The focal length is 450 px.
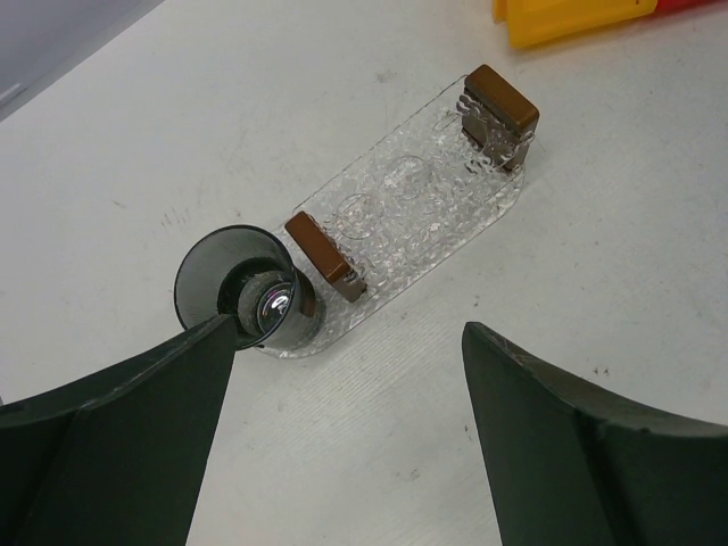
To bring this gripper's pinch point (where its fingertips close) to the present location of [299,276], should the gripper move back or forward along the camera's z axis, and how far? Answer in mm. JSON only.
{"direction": "forward", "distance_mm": 170}

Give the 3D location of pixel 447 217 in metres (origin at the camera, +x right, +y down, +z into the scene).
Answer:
(0.074, -0.052, 0.383)

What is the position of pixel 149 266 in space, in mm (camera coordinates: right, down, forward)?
(-203, -11, 427)

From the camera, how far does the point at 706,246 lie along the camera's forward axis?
34.4 centimetres

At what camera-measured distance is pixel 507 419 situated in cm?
10.2

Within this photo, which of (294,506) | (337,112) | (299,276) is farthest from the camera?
(337,112)

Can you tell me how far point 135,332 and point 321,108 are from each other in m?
0.276

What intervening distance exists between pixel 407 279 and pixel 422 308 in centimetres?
2.8

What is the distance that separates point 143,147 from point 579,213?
0.425m

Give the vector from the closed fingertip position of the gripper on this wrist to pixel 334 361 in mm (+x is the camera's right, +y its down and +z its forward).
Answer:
(-17, 52, 225)

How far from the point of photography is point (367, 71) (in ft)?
1.432

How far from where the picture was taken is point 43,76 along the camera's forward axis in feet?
1.724

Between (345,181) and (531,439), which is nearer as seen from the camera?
(531,439)

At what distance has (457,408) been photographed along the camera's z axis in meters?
0.349

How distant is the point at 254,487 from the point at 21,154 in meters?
0.442

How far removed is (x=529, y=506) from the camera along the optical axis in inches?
3.49

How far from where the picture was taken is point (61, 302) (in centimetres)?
43.5

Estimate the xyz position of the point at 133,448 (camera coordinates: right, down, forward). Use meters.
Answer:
(-0.044, 0.033, 0.086)

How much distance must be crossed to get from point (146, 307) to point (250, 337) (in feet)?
0.463

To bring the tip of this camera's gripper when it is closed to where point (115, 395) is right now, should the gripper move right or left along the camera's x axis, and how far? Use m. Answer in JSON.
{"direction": "left", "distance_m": 0.041}

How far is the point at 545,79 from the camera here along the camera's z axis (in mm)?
401

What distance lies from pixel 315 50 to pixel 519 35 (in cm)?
19.8

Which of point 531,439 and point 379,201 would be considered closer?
point 531,439

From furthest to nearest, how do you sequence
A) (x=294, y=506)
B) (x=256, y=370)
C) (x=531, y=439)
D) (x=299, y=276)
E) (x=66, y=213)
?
(x=66, y=213) → (x=256, y=370) → (x=294, y=506) → (x=299, y=276) → (x=531, y=439)

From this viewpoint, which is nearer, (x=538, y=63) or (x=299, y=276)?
(x=299, y=276)

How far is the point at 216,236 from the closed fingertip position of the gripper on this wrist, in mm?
177

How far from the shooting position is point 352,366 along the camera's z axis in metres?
0.371
